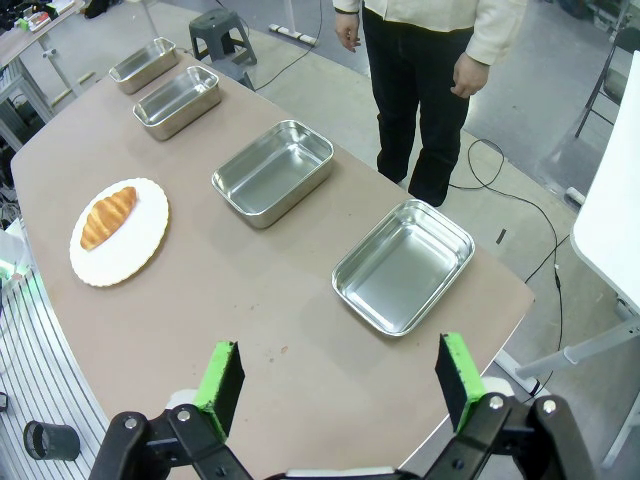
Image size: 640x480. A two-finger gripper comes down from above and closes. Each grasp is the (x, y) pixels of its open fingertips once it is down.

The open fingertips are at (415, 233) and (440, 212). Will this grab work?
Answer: Yes

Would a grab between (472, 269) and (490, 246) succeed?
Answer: No

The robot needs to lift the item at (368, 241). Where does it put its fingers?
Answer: [[426, 291], [443, 305]]

